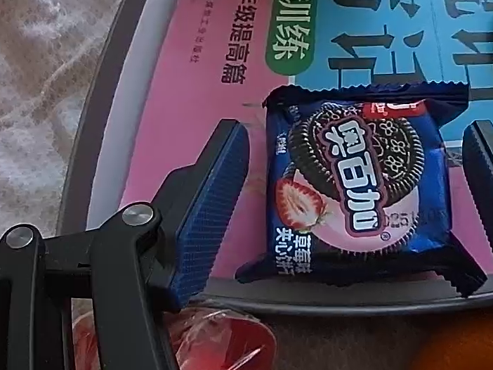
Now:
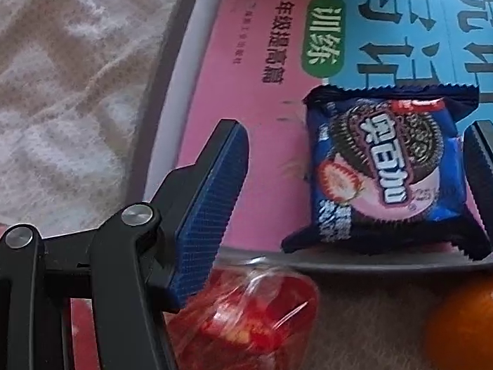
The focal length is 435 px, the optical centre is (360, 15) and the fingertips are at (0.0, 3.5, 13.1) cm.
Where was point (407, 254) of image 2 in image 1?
[383, 285]
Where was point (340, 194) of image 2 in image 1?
[300, 219]
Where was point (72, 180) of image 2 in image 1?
[23, 195]
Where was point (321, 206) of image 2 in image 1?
[277, 234]
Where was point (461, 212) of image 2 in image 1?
[445, 242]
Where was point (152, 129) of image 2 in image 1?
[96, 140]
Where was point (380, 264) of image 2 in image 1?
[347, 305]
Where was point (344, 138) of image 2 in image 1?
[305, 151]
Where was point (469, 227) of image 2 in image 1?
[456, 256]
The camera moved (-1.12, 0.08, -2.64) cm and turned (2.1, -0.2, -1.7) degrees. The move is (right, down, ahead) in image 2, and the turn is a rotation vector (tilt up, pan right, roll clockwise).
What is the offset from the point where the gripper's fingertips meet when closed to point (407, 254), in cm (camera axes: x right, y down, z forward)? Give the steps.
Match in image 1: (383, 285)
Lens distortion: too large to triangulate
Depth ≈ 12.3 cm
Right of the camera ≈ 1.5 cm
Down from the camera ≈ 7.6 cm
Offset = (right, down, depth) - fingertips = (1.5, 7.6, 12.3) - (0.0, 3.5, 13.1) = (1.5, 4.1, -0.8) cm
Between the fingers? no
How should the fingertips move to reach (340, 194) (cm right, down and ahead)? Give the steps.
Match in image 1: (300, 219)
Lens distortion: too large to triangulate
Depth ≈ 13.2 cm
Right of the camera ≈ -0.6 cm
Down from the camera ≈ 5.8 cm
Offset = (right, down, depth) - fingertips = (-0.6, 5.8, 13.2) - (0.0, 3.5, 13.1) = (-0.6, 2.3, 0.1) cm
Between the fingers? no
